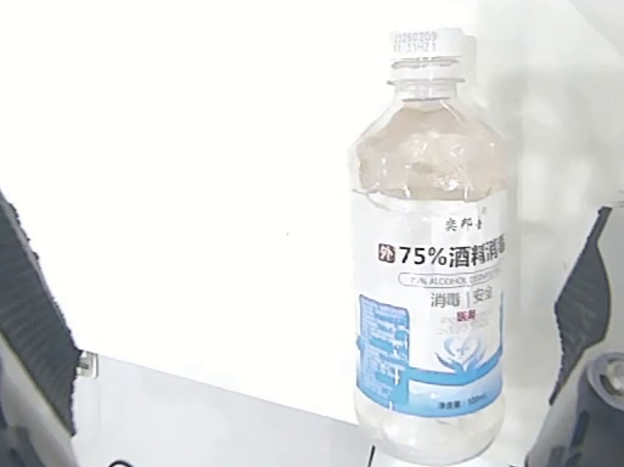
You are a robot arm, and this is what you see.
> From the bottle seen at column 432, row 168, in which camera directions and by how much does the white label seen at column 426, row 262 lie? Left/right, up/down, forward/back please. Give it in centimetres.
left 0.2 cm, then down 3.5 cm, then forward 0.2 cm
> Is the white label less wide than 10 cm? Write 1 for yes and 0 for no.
1
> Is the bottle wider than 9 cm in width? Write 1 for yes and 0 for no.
0
